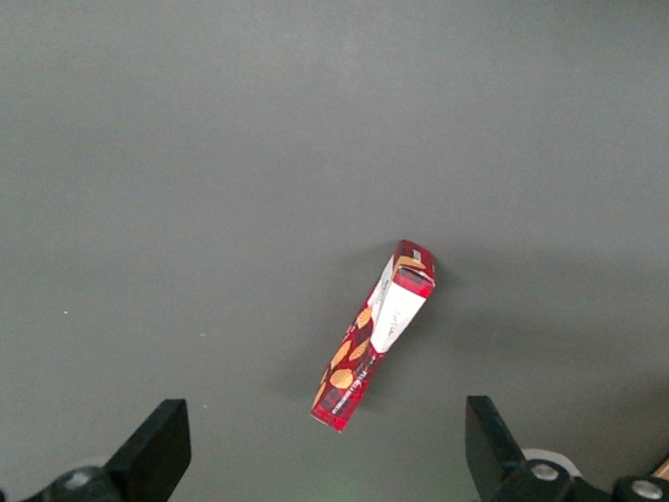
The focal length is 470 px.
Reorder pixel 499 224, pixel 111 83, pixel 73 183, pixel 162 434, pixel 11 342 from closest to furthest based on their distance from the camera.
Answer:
pixel 162 434, pixel 499 224, pixel 111 83, pixel 73 183, pixel 11 342

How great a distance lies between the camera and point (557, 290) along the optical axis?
1.811 ft

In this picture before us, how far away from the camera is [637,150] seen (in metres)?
0.496

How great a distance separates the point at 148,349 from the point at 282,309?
213mm

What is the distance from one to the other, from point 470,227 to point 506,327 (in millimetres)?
135

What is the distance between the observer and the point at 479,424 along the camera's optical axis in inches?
5.05

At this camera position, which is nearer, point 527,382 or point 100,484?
point 100,484

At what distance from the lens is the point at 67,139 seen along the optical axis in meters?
0.619

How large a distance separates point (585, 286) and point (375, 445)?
0.350m

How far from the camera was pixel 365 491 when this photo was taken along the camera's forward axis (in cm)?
68.0

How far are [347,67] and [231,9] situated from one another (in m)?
0.147

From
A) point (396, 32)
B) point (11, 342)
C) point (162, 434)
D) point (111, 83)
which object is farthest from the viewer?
point (11, 342)

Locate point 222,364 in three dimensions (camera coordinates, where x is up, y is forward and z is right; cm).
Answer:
(-15.8, 66.7, -15.4)

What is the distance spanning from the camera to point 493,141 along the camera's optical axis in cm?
52.2

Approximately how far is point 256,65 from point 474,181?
0.284 metres

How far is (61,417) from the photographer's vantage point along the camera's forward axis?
2.448 ft

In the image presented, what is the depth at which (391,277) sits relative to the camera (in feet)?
1.648

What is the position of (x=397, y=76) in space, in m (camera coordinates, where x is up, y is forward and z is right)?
(0.195, 0.524, 0.071)

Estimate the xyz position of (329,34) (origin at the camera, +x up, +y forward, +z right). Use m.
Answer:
(0.241, 0.526, -0.005)

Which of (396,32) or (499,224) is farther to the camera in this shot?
(499,224)

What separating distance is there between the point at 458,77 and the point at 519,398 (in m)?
0.404

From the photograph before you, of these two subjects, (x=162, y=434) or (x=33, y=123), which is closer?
(x=162, y=434)

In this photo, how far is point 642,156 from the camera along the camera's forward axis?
497 millimetres
